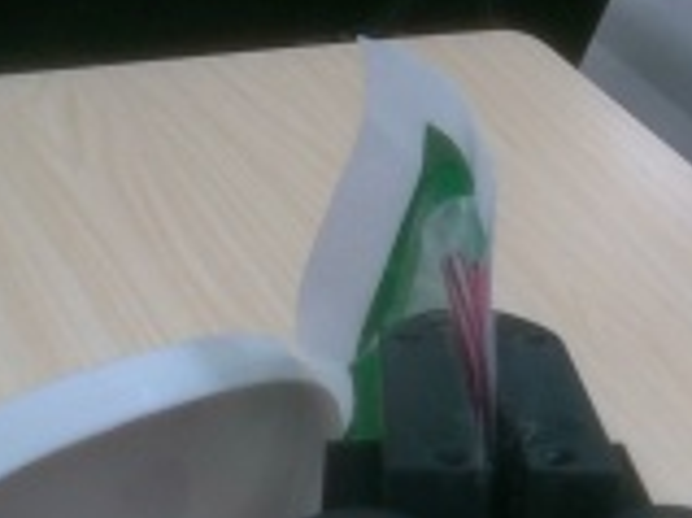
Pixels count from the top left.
Say whether the point at (110, 128) is located less than 1000 mm from the camera that shot this. Yes.
How much more distant from the viewpoint is the point at (15, 250) than the point at (467, 485)? About 324 mm.
Tell me how far into the scene the point at (280, 411) sits, measured from the camera. About 150 mm.
quick q: the point at (50, 485) farther from cam than the point at (663, 2)? No.
Tell me the distance between the camera and the point at (546, 494). About 77 mm.
